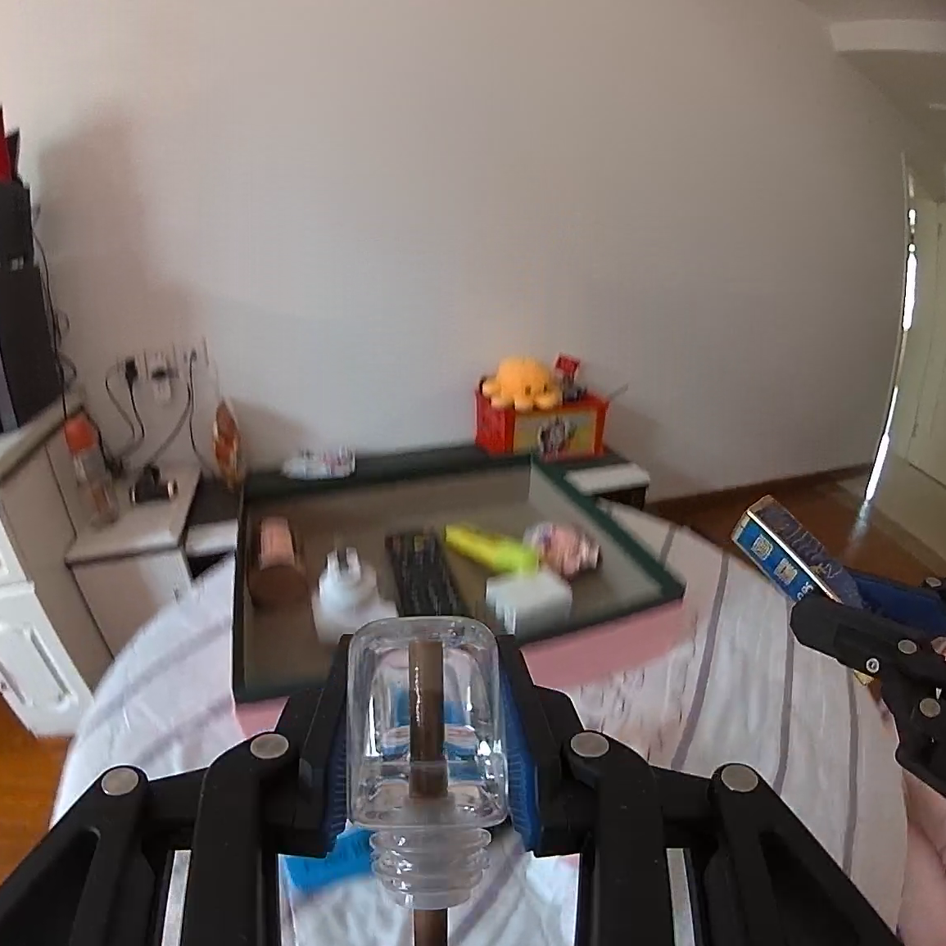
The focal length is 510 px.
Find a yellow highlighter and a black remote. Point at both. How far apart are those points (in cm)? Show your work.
Yellow highlighter: pixel (500, 554), depth ≈ 37.7 cm
Black remote: pixel (423, 577), depth ≈ 37.4 cm
Offset across the image ≈ 6.0 cm
Depth offset = 37.7 - 37.4 = 0.3 cm
Total distance = √(offset across the image² + depth offset²) = √(6.0² + 0.3²) = 6.0 cm
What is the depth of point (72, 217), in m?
0.882
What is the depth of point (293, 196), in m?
1.042
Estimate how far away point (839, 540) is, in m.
1.691
